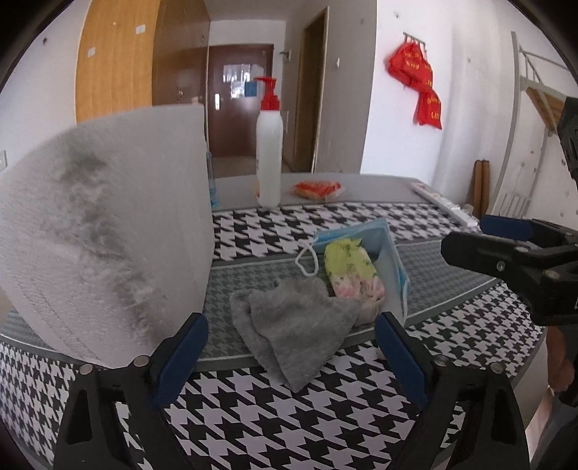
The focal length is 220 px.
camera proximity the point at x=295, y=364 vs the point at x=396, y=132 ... The point at x=295, y=364.
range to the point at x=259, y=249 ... 255 millimetres.
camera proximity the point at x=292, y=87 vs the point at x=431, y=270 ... The point at x=431, y=270.
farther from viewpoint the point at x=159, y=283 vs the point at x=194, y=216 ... The point at x=194, y=216.
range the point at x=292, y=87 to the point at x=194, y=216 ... 3079 millimetres.
